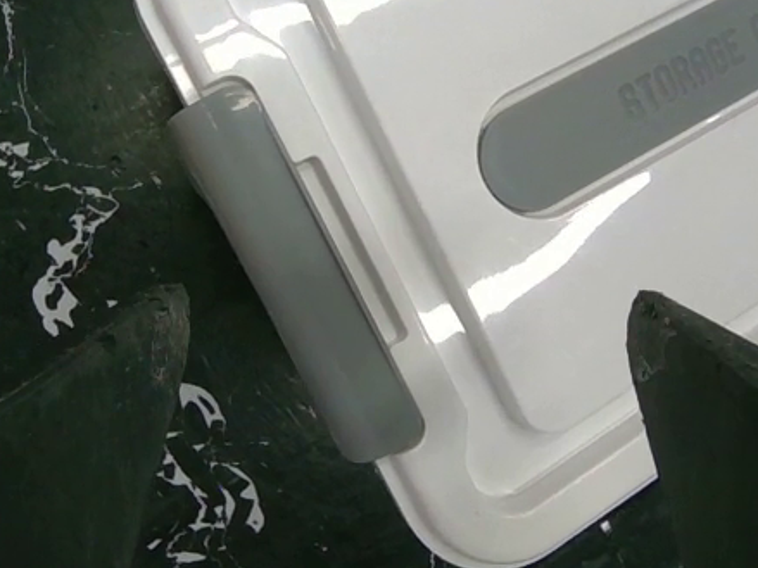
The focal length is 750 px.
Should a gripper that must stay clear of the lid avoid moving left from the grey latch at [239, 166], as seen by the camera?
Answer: no
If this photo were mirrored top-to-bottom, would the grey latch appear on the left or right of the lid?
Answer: left
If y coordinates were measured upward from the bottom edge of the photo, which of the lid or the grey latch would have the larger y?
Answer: the lid
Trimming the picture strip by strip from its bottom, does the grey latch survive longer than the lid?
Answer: no
